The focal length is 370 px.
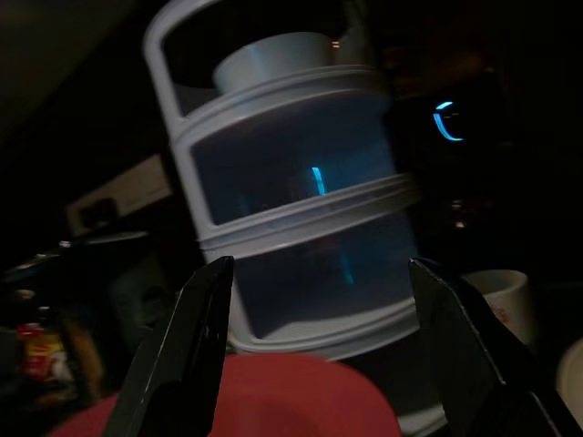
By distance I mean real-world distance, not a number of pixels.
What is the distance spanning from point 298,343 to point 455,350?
27.3 centimetres

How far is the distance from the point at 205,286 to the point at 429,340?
5.9 cm

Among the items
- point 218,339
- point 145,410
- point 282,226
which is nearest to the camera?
point 145,410

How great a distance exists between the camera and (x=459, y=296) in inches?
3.25

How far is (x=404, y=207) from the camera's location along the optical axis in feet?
1.260

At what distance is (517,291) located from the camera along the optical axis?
0.369m

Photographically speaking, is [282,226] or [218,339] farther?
[282,226]

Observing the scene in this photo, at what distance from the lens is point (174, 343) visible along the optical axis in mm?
72

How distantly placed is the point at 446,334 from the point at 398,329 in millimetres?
251

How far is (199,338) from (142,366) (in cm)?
1.1

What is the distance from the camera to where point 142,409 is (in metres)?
0.061

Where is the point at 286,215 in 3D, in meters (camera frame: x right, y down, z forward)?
(-0.004, 0.002, 0.325)

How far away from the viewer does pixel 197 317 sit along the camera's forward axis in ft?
0.255

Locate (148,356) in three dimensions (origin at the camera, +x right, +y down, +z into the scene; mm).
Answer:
(-27, 27, 70)

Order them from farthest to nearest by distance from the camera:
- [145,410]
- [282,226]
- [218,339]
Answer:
[282,226] > [218,339] > [145,410]

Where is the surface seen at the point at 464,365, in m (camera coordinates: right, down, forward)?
(0.036, 0.032, 0.077)

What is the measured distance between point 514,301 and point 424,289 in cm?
32.8

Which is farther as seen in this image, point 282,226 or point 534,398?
point 282,226

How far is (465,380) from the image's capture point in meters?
0.076

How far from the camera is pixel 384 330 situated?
0.316m

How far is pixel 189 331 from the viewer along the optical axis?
0.243 feet
